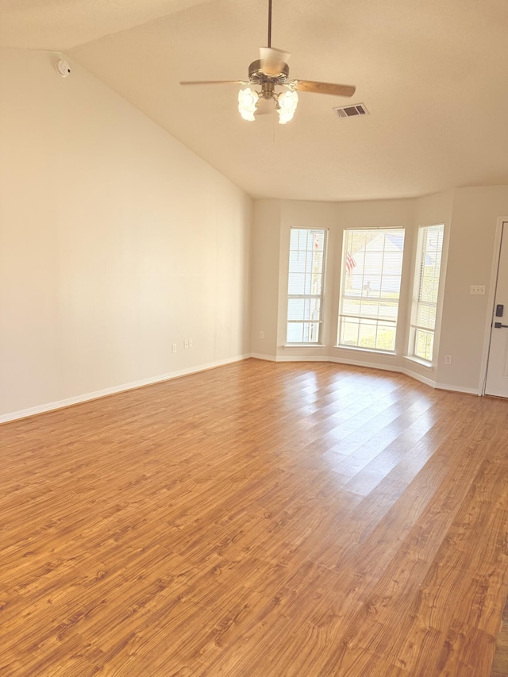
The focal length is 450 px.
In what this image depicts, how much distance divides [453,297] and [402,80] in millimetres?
2790

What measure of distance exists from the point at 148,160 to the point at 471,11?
3524 millimetres

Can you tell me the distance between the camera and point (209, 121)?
16.3 feet

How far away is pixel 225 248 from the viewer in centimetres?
659

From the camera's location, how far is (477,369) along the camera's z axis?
5.52m

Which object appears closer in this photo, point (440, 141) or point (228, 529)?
point (228, 529)

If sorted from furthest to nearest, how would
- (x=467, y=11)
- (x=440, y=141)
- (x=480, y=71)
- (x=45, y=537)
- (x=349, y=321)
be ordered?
(x=349, y=321), (x=440, y=141), (x=480, y=71), (x=467, y=11), (x=45, y=537)

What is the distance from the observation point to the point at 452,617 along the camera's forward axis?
6.44 feet

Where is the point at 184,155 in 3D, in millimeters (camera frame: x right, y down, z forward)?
(-889, -2346, 5695)

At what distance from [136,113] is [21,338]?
111 inches

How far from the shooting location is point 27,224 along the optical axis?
13.5 ft

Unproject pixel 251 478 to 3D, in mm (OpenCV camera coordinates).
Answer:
(-20, 1000, 3188)

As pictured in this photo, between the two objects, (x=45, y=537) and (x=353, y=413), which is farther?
(x=353, y=413)

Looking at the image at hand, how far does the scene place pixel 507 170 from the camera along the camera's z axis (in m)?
4.80

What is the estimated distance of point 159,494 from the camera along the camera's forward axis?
293cm

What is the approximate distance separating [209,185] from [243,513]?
15.4ft

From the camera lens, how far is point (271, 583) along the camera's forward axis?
2131mm

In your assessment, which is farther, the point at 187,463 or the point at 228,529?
the point at 187,463

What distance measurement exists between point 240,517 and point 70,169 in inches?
145

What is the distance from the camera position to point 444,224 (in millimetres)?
5676

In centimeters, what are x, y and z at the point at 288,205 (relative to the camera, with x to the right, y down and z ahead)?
(53, -205, 684)

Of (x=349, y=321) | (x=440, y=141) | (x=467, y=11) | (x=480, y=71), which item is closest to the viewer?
(x=467, y=11)

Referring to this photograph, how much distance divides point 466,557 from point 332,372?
13.9ft
